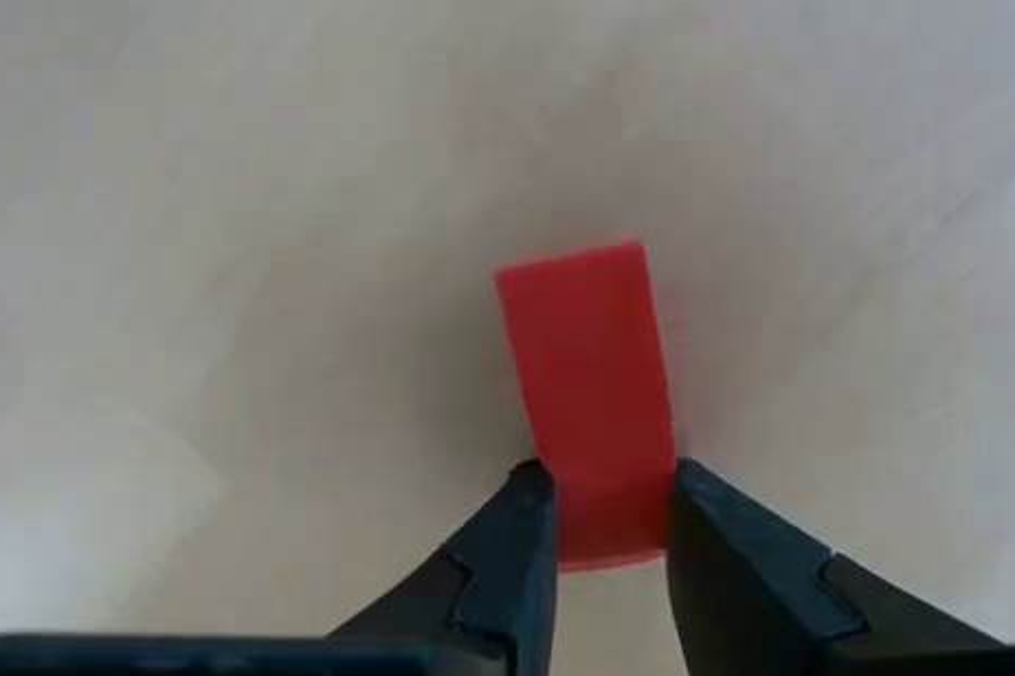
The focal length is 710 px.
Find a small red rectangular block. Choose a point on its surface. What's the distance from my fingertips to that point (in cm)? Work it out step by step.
Where the fingertips would meet: at (588, 491), depth ≈ 11.0 cm
Small red rectangular block: at (576, 297), depth ≈ 8.7 cm
Ahead = object depth - fingertip depth = 8.7 - 11.0 = -2.3 cm
Right of the fingertips ≈ -0.4 cm
Down from the fingertips ≈ -2.8 cm
Distance = √(ahead² + right² + down²) = √((-2.3)² + (-0.4)² + (-2.8)²) = 3.6 cm
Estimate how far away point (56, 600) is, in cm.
11.4
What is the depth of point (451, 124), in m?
0.092
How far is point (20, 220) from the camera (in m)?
0.096
